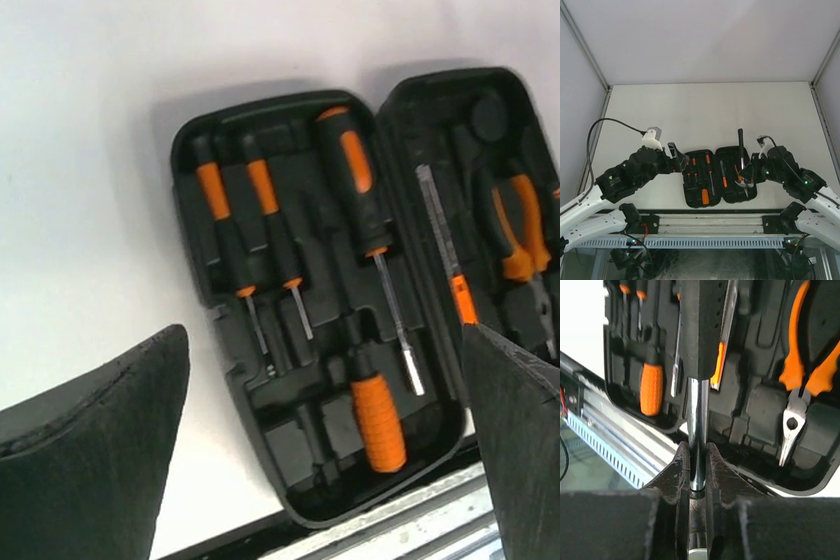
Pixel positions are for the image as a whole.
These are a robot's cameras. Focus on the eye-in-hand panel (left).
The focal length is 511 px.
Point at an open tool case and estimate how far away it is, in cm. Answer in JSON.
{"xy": [304, 463], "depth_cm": 30.3}
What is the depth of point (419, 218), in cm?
34.8
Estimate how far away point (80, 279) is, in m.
0.282
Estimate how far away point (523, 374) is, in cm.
10.3
